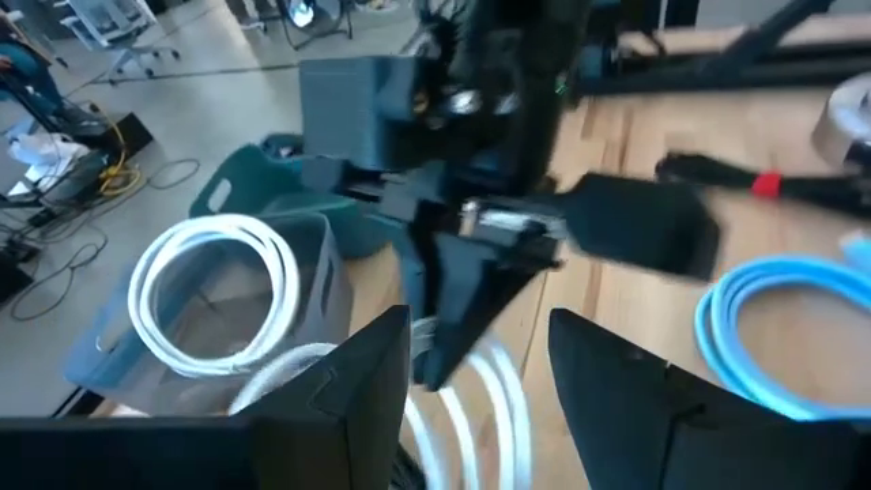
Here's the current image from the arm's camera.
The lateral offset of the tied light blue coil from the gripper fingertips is 9.0 inches right.
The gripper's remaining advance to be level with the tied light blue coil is 7.6 inches.
